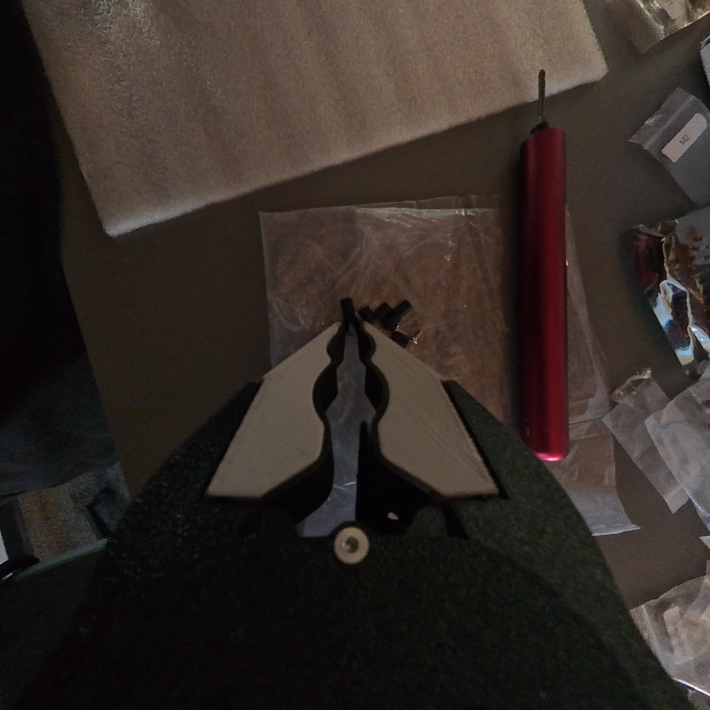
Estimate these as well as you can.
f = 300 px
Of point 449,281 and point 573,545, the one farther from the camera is point 449,281.
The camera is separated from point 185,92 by 152 millimetres.
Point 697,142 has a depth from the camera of 169 millimetres.
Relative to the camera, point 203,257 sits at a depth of 151 millimetres.
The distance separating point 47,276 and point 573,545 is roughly 226 millimetres.
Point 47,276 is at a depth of 147 millimetres.
